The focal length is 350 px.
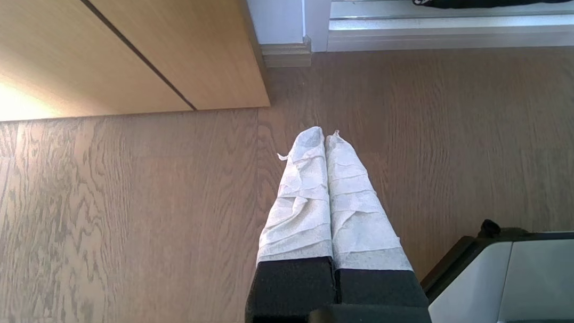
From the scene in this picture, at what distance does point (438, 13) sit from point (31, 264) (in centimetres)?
98.5

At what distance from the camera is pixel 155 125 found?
0.760m

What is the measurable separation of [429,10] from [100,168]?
76.5 cm

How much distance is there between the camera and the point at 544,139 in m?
0.730

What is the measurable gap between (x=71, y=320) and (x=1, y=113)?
1.461 feet

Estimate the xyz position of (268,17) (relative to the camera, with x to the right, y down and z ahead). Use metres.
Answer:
(-0.033, -0.259, 0.621)

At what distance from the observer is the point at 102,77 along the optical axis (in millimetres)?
553

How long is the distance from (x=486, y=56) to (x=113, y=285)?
0.937 metres

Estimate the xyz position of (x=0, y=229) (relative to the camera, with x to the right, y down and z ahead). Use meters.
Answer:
(-0.610, 0.146, 0.739)

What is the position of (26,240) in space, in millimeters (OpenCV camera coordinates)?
(-551, 167, 733)

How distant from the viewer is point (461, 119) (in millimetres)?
746

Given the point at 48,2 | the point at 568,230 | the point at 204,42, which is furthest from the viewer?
the point at 568,230

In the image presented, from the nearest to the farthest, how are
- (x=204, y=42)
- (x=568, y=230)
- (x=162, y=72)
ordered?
(x=204, y=42) → (x=162, y=72) → (x=568, y=230)

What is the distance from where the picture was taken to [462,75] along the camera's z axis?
2.500 ft

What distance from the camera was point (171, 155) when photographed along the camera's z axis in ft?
2.452

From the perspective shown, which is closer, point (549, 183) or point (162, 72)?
point (162, 72)

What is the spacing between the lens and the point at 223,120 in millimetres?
762

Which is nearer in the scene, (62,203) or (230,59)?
(230,59)

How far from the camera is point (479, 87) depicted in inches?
29.75

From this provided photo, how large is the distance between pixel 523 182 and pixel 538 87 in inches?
8.44

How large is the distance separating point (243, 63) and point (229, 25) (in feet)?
0.357

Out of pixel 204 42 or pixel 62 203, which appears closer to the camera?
pixel 204 42

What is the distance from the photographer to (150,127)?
0.759 m
